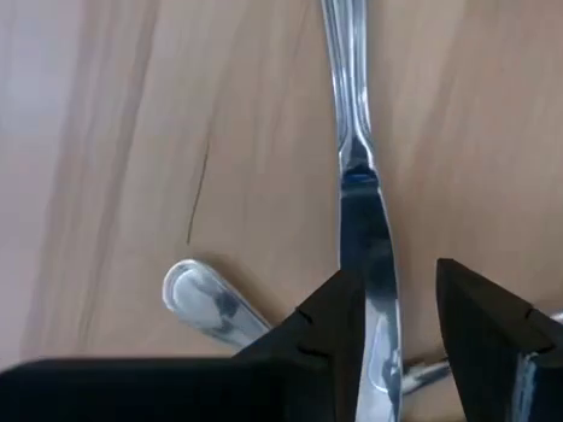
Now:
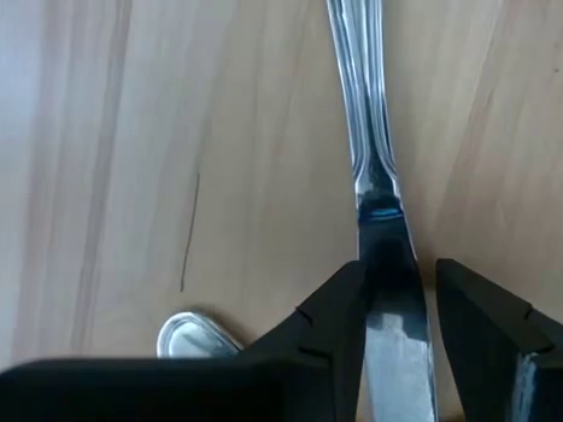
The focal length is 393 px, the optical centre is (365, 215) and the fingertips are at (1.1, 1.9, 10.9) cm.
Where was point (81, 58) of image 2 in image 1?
[111, 56]
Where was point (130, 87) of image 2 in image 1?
[154, 79]
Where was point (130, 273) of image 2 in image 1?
[142, 233]
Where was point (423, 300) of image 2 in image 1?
[392, 256]
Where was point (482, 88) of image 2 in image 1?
[445, 80]
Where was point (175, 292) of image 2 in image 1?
[182, 244]
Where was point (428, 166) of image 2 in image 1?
[399, 143]
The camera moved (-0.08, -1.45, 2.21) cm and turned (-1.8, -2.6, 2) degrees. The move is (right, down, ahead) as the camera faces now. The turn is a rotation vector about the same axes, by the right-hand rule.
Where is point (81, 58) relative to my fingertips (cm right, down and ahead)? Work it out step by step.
In image 1: (111, 56)
Lens distortion: small
With the camera's turn undone = (111, 56) rotated by (1.8, 2.6, -2) degrees = (127, 55)
Shift in x = 127 − 81 = 46 px
Pixels from centre = 127 − 365 = -238 px
Depth = (focal length × move right − pixels from centre × move ahead) / shift = (393 × (-0.08) − (-238) × 2.21) / 46 = (-31.44 − (-525.98)) / 46 = 494.54 / 46 = 10.8 cm
Right of the camera = (x − centre x) × depth / focal length = (81 − 365) × 10.8 / 393 = -7.8 cm
Down from the camera = (y − centre y) × depth / focal length = (58 − 215) × 10.8 / 393 = -4.3 cm
Offset = (right, down, depth) − fingertips = (-7.8, -4.3, 10.8) − (1.1, 1.9, 10.9) = (-8.9, -6.2, -0.1) cm
Between the fingers? no
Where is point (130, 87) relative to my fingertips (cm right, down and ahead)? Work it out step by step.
In image 1: (154, 79)
Lens distortion: small
With the camera's turn undone = (154, 79) rotated by (1.8, 2.6, -2) degrees = (170, 75)
Shift in x = 170 − 130 = 40 px
Pixels from centre = 170 − 365 = -195 px
Depth = (focal length × move right − pixels from centre × move ahead) / shift = (393 × (-0.08) − (-195) × 2.21) / 40 = (-31.44 − (-430.95)) / 40 = 399.51 / 40 = 10.0 cm
Right of the camera = (x − centre x) × depth / focal length = (130 − 365) × 10.0 / 393 = -6.0 cm
Down from the camera = (y − centre y) × depth / focal length = (87 − 215) × 10.0 / 393 = -3.3 cm
Offset = (right, down, depth) − fingertips = (-6.0, -3.3, 10.0) − (1.1, 1.9, 10.9) = (-7.1, -5.2, -0.9) cm
Between the fingers? no
